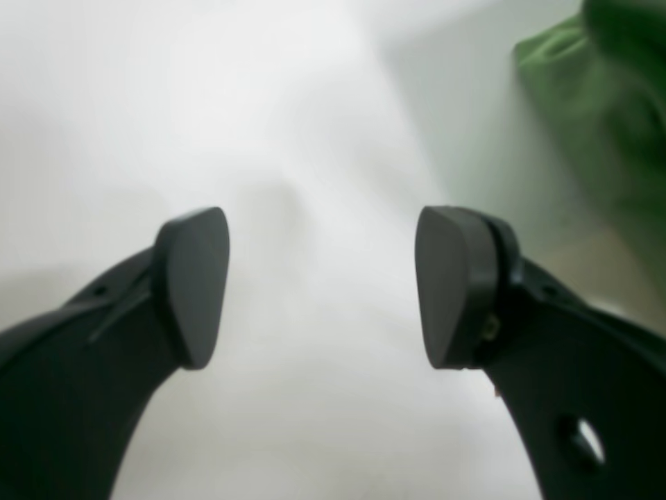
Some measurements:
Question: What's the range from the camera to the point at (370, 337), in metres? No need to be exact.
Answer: 0.18

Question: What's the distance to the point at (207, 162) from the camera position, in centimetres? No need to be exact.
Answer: 19

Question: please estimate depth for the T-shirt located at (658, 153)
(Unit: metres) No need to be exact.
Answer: 0.18

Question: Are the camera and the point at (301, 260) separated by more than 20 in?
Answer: no

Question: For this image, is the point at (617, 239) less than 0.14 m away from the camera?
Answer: no

